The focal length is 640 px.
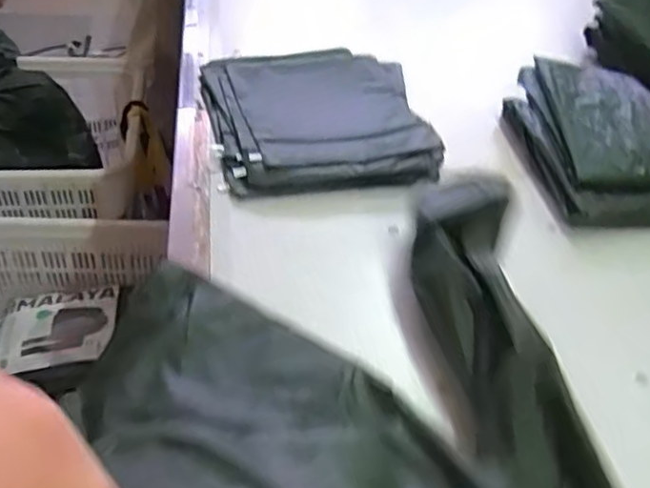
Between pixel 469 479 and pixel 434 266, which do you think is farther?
pixel 434 266

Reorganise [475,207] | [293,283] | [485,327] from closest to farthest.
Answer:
[485,327], [475,207], [293,283]

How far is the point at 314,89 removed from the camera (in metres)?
1.05

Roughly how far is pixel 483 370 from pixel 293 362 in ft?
0.61

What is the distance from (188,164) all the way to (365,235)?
0.28 metres

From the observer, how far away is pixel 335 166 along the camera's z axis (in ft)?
2.89

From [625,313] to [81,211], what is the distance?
1239mm

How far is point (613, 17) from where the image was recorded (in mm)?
1229

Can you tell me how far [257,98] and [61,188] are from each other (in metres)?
0.70

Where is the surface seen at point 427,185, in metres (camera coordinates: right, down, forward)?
(0.139, -0.080, 0.883)

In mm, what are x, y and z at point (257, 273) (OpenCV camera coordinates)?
(-86, 37, 819)

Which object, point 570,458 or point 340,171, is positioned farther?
point 340,171

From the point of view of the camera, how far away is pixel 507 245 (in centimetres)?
78.8

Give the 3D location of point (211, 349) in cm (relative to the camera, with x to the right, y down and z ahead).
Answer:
(-11.6, 10.7, 65.4)

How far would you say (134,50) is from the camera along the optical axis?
1834 millimetres

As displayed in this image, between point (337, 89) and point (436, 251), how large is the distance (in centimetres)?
45.0

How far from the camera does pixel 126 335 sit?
26.79 inches

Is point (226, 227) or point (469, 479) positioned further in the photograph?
point (226, 227)

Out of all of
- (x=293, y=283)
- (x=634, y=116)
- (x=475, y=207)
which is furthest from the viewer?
(x=634, y=116)

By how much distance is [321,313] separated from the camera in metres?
0.80

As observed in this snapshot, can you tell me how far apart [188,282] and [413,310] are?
0.26 metres

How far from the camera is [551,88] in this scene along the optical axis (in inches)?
40.51

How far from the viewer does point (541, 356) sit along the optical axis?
0.58 metres
